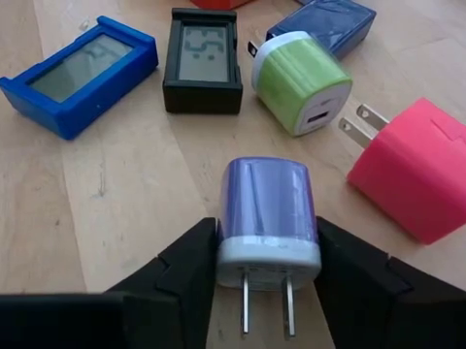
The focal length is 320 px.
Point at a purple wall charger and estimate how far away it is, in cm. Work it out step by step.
Position in the image: (269, 218)
Opposite edges: (219, 243), (318, 249)
Span in pixels = √((318 - 219)² + (249 - 243)²) = 99 px
Actual span ≈ 2.7 cm
Distance from the camera = focal length × actual span / span in pixels = 320 × 2.7 / 99 = 8.7 cm
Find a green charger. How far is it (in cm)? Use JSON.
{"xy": [300, 82], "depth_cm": 12.4}
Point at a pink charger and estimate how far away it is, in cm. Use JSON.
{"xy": [428, 170], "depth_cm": 9.9}
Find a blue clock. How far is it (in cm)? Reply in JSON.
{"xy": [78, 72], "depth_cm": 13.8}
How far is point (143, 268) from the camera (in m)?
0.07
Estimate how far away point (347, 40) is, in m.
0.16
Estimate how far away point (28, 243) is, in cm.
10.8
